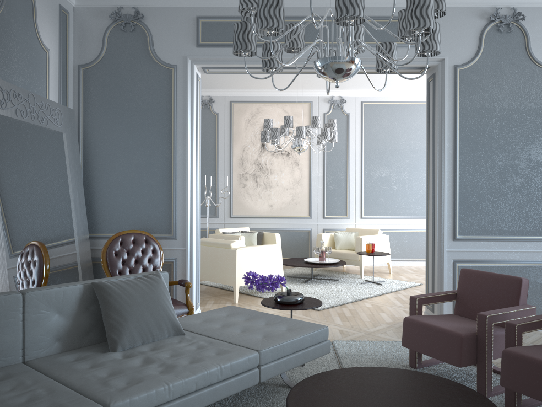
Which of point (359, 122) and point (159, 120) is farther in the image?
point (359, 122)

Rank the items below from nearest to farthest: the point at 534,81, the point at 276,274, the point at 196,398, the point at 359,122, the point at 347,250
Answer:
the point at 196,398 → the point at 534,81 → the point at 276,274 → the point at 347,250 → the point at 359,122

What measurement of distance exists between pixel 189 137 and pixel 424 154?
186 inches

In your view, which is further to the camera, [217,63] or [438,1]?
[217,63]

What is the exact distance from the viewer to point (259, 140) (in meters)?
7.67

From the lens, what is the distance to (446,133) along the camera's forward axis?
401cm

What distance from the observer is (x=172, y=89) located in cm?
404

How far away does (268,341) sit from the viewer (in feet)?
8.20

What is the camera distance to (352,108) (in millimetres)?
7637

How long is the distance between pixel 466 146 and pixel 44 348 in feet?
11.1

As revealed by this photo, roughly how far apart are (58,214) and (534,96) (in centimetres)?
384

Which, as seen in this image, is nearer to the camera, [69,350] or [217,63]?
[69,350]

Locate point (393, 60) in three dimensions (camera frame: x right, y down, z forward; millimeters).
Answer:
(652, -761, 2586)

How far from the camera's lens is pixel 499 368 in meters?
3.09

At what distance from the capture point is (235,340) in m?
2.51

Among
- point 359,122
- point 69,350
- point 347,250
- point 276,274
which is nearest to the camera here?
point 69,350

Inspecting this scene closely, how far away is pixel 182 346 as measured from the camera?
2.40m

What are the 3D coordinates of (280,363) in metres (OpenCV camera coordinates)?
(0.05, 0.80, 2.45)

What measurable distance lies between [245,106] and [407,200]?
2936mm

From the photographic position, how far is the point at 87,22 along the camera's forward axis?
403 cm

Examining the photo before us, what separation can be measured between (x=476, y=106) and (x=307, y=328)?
245 cm

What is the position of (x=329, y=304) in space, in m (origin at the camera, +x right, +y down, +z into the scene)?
(0.59, 1.01, 4.95)

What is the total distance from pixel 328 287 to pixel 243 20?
3997 millimetres
